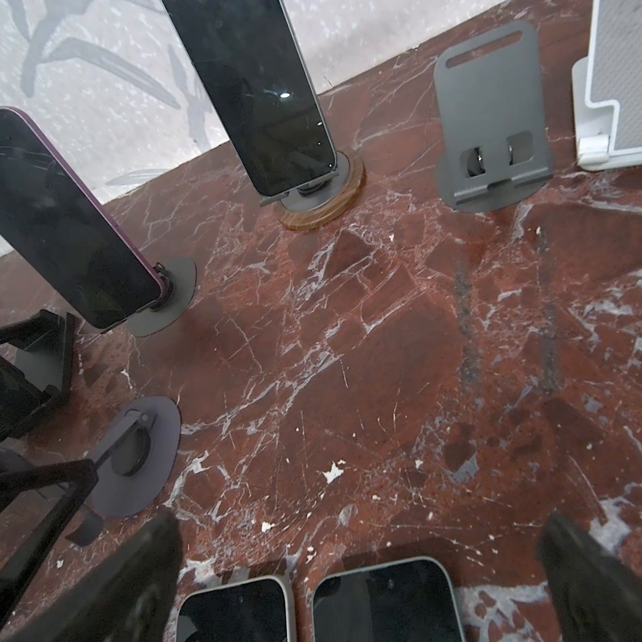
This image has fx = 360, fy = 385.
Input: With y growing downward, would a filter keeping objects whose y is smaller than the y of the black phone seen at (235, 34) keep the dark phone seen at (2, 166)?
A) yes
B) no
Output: B)
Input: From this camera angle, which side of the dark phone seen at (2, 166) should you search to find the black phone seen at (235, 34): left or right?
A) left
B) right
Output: B)
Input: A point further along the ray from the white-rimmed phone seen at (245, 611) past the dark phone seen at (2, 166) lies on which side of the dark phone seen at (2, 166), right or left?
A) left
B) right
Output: A)
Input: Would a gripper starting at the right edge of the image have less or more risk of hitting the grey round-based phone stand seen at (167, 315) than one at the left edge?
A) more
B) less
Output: B)
